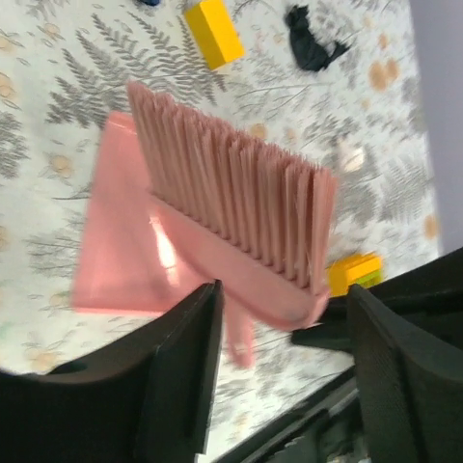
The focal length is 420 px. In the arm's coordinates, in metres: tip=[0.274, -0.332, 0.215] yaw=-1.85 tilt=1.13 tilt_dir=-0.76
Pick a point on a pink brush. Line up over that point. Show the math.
Pink brush: at (236, 207)
Where the gripper would land: (84, 273)
Error right in the image ~ 0.007 m
Error up in the image ~ 0.033 m
Image right, in the arm's axes = (cos(yaw), sin(yaw)) = (cos(-1.85), sin(-1.85)) = (-0.276, -0.961)
Image up, in the arm's axes = (-sin(yaw), cos(yaw)) = (0.961, -0.276)
Move = error right * image right + error up * image up = 0.007 * (-0.276, -0.961) + 0.033 * (0.961, -0.276) = (0.030, -0.016) m
Target = tip + move = (0.274, -0.332) + (0.030, -0.016) = (0.304, -0.348) m
Length of the move = sqrt(0.030**2 + (-0.016)**2) = 0.034 m
Lined up to begin with (within 0.02 m)? 0.034 >= 0.02, so no
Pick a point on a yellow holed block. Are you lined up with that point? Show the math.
Yellow holed block: at (219, 42)
Where the gripper would land: (84, 273)
Error right in the image ~ 0.091 m
Error up in the image ~ 0.191 m
Image right, in the arm's axes = (cos(yaw), sin(yaw)) = (cos(-1.85), sin(-1.85)) = (-0.276, -0.961)
Image up, in the arm's axes = (-sin(yaw), cos(yaw)) = (0.961, -0.276)
Move = error right * image right + error up * image up = 0.091 * (-0.276, -0.961) + 0.191 * (0.961, -0.276) = (0.158, -0.140) m
Target = tip + move = (0.274, -0.332) + (0.158, -0.140) = (0.432, -0.472) m
Length of the move = sqrt(0.158**2 + (-0.140)**2) = 0.211 m
Lined up (within 0.02 m)? 0.211 >= 0.02, so no
